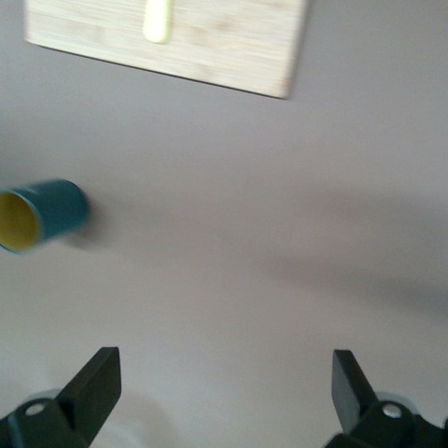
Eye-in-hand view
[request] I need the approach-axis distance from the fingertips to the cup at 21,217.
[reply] Roughly 31.9 cm.
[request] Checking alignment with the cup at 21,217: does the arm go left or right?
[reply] Looks like left.
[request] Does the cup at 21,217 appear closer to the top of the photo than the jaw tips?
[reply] Yes.
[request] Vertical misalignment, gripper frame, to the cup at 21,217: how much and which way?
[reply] Offset is 3.5 cm up.
